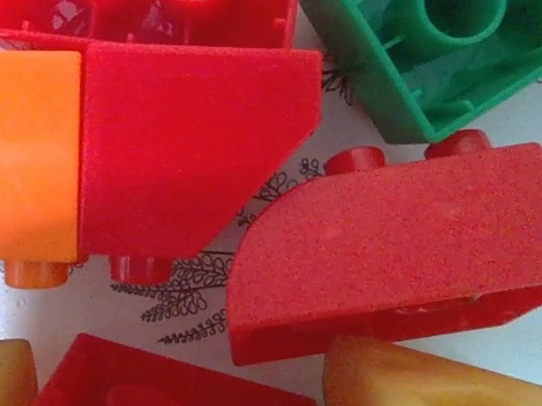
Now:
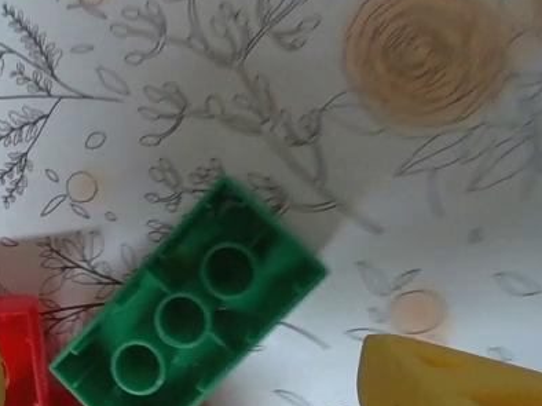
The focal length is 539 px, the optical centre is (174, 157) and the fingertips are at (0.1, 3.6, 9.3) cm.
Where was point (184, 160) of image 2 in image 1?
out of view
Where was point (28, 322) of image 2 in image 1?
out of view
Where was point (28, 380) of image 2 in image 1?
out of view
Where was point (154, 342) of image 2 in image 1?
out of view
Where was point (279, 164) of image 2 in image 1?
out of view
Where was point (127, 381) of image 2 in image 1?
[434, 21]
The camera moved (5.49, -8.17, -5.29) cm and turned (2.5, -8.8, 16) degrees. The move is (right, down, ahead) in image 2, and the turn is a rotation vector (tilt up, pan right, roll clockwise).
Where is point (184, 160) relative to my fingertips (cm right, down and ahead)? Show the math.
Same point in image 1: out of view, so can't triangulate
Depth ~ 14.7 cm
Right of the camera = (x - centre x) * depth / focal length = (184 - 174) * 14.7 / 539 = 0.3 cm
Down from the camera = (y - centre y) * depth / focal length = (160 - 157) * 14.7 / 539 = 0.1 cm
Offset = (right, down, depth) - fingertips = (0.3, 0.1, 14.7) - (0.1, 3.6, 9.3) = (0.2, -3.5, 5.4) cm
Between the fingers? no
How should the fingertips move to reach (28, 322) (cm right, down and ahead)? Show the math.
Same point in image 1: out of view, so can't triangulate
Depth ~ 12.9 cm
Right of the camera = (x - centre x) * depth / focal length = (28 - 174) * 12.9 / 539 = -3.5 cm
Down from the camera = (y - centre y) * depth / focal length = (322 - 157) * 12.9 / 539 = 3.9 cm
Offset = (right, down, depth) - fingertips = (-3.5, 3.9, 12.9) - (0.1, 3.6, 9.3) = (-3.6, 0.3, 3.6) cm
Between the fingers? no
